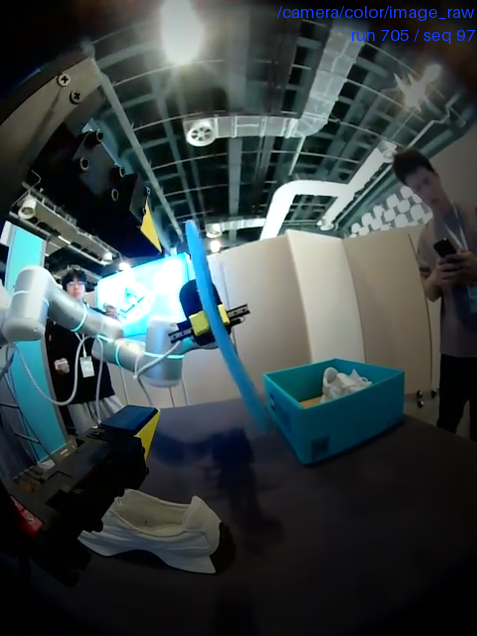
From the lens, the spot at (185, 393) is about 6.9 ft away.
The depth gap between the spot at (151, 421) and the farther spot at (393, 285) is 4.6 ft.
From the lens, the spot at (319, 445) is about 1.2 ft away.
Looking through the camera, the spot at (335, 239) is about 6.1 ft away.
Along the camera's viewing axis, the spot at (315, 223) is 18.1 ft out.
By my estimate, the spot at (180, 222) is 19.3 ft from the camera.
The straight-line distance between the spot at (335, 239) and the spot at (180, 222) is 18.1 ft.
